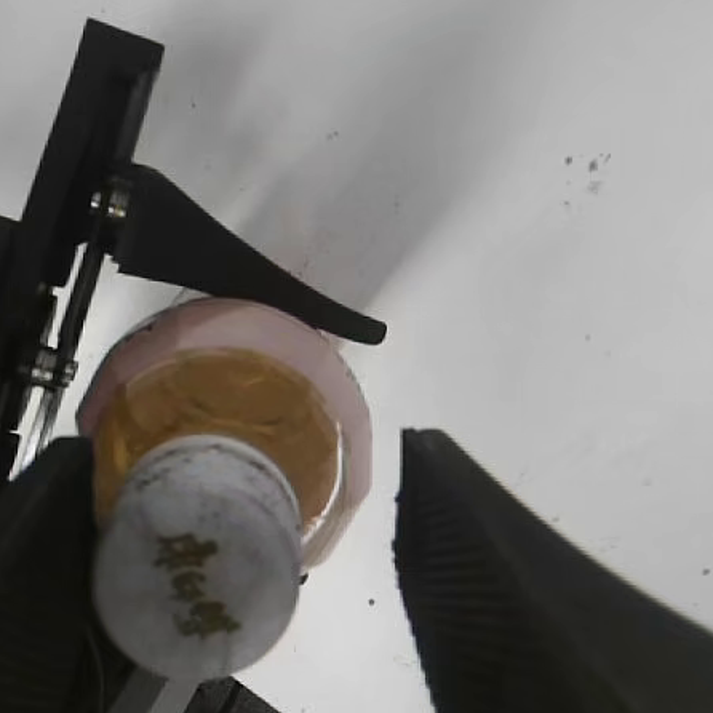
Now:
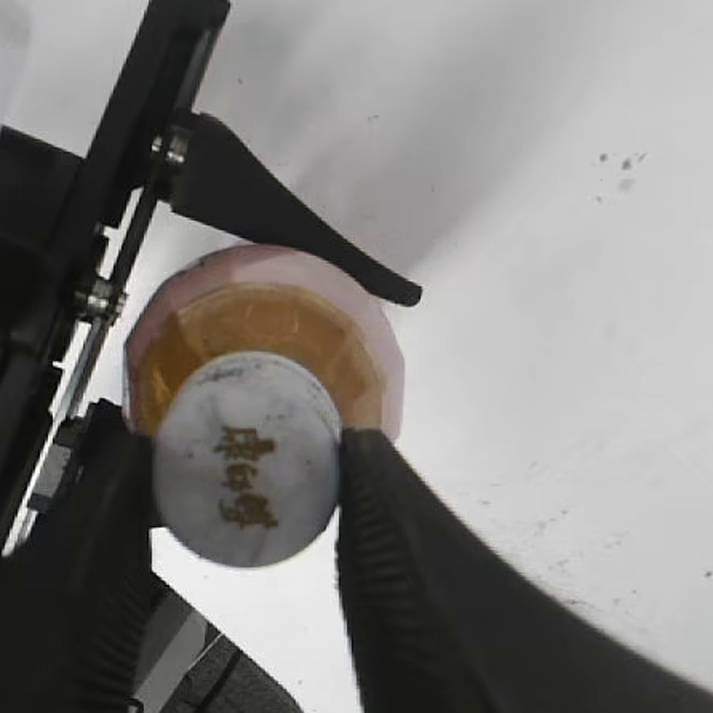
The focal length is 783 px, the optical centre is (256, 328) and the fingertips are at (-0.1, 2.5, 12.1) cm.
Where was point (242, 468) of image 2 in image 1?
[188, 576]
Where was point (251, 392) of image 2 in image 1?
[179, 495]
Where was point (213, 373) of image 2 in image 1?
[141, 478]
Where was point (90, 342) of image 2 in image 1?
[44, 408]
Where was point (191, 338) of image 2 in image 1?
[138, 413]
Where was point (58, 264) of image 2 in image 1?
out of view
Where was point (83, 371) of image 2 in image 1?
[41, 435]
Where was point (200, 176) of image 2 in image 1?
[142, 231]
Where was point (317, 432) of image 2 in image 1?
[258, 521]
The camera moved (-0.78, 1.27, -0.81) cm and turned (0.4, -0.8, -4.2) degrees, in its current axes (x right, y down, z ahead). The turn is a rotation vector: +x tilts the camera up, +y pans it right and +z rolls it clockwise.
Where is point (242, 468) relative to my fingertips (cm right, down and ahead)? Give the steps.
Match in image 1: (188, 576)
Lens distortion: small
With the camera's turn undone = (188, 576) rotated by (-0.4, 0.8, 4.2) degrees = (181, 576)
Parallax in y = 576 - 468 = 108 px
Pixels from centre = 576 - 328 = 248 px
Depth = (focal length * move down - pixels from centre * move ahead) / parallax = (783 * 1.27 - 248 * (-0.81)) / 108 = (994.41 - (-200.88)) / 108 = 1195.29 / 108 = 11.1 cm
Right of the camera = (x - centre x) * depth / focal length = (242 - 256) * 11.1 / 783 = -0.2 cm
Down from the camera = (y - centre y) * depth / focal length = (468 - 328) * 11.1 / 783 = 2.0 cm
From the fingertips = (right, down, depth) - fingertips = (-0.2, 2.0, 11.1) - (-0.1, 2.5, 12.1) = (-0.1, -0.5, -1.0) cm
Would the fingertips close on that exact spot? yes
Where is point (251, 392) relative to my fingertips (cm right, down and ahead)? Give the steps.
Match in image 1: (179, 495)
Lens distortion: small
With the camera's turn undone = (179, 495) rotated by (-0.4, 0.8, 4.2) degrees = (178, 495)
Parallax in y = 495 - 392 = 103 px
Pixels from centre = 495 - 328 = 167 px
Depth = (focal length * move down - pixels from centre * move ahead) / parallax = (783 * 1.27 - 167 * (-0.81)) / 103 = (994.41 - (-135.27)) / 103 = 1129.68 / 103 = 11.0 cm
Right of the camera = (x - centre x) * depth / focal length = (251 - 256) * 11.0 / 783 = -0.1 cm
Down from the camera = (y - centre y) * depth / focal length = (392 - 328) * 11.0 / 783 = 0.9 cm
From the fingertips = (right, down, depth) - fingertips = (-0.1, 0.9, 11.0) - (-0.1, 2.5, 12.1) = (0.0, -1.6, -1.1) cm
Would the fingertips close on that exact spot? no
